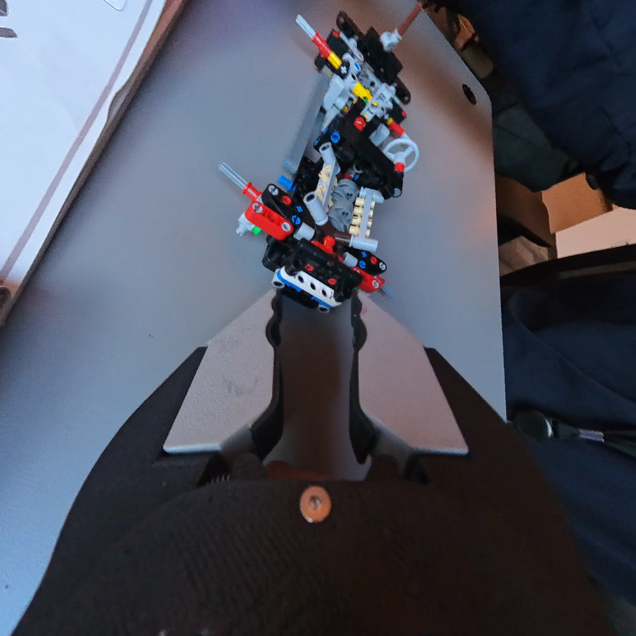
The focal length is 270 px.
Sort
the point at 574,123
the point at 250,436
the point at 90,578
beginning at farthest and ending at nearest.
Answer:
the point at 574,123 → the point at 250,436 → the point at 90,578

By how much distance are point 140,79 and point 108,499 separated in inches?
7.66

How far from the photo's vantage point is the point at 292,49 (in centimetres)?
21.7

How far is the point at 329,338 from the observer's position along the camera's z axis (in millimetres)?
168

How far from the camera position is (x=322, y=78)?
0.23 m

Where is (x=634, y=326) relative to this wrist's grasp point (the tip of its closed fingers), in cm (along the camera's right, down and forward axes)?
(27.1, 2.2, 7.6)

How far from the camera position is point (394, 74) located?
21.5 centimetres

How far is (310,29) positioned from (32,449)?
29.7 cm

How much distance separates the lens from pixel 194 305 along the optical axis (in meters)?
0.13

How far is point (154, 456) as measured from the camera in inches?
2.41

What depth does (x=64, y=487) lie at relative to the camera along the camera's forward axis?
0.09 metres

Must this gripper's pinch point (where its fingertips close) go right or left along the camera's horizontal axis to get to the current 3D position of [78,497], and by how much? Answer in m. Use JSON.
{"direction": "left", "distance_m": 0.048}

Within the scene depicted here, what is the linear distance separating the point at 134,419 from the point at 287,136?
199 mm

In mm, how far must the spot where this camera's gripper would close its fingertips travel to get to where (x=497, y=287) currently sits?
258

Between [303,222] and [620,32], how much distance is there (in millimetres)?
291

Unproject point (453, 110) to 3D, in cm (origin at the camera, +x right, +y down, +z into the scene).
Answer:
(18.6, -28.5, 36.6)

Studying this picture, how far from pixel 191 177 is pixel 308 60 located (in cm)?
17.1

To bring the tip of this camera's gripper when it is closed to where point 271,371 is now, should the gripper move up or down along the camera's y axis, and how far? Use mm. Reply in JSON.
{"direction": "down", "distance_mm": 32}

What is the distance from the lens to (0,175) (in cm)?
10.2

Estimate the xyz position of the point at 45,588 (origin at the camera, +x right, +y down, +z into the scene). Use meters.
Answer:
(-0.044, 0.044, 0.043)

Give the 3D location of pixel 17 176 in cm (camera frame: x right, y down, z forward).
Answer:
(-11.7, -5.5, 10.4)

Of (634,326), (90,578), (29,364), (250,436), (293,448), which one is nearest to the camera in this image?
(90,578)

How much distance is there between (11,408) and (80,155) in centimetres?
10.5

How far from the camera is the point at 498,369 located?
263 millimetres

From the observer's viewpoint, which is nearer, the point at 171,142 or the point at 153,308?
the point at 153,308

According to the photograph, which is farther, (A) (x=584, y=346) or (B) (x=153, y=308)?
(A) (x=584, y=346)

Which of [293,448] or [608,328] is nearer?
[293,448]
